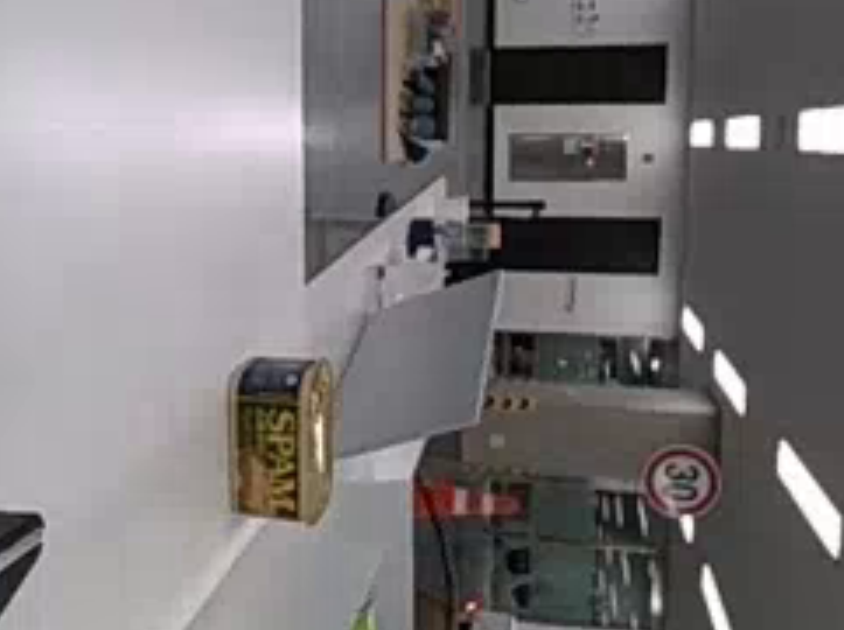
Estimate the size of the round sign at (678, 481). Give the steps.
True span ≈ 45.2 cm
Edges: (642, 481), (719, 481)
Span in the image = 719 − 642 = 77 px
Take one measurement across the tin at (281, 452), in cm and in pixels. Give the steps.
True span ≈ 9.7 cm
Edges: (281, 358), (281, 519)
Span in the image = 519 − 358 = 161 px
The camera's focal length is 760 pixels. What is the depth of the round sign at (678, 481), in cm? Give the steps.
Depth = focal length × true span ÷ span in the image = 760 × 45.2 ÷ 77 = 446.1 cm
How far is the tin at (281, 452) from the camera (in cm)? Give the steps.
Depth = focal length × true span ÷ span in the image = 760 × 9.7 ÷ 161 = 45.8 cm
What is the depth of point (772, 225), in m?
5.822
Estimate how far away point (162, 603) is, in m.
0.381
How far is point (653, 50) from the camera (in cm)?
946.0
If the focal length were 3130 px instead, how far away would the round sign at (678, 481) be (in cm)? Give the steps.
Depth = focal length × true span ÷ span in the image = 3130 × 45.2 ÷ 77 = 1837.4 cm
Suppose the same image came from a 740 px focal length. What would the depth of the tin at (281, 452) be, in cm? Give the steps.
Depth = focal length × true span ÷ span in the image = 740 × 9.7 ÷ 161 = 44.6 cm
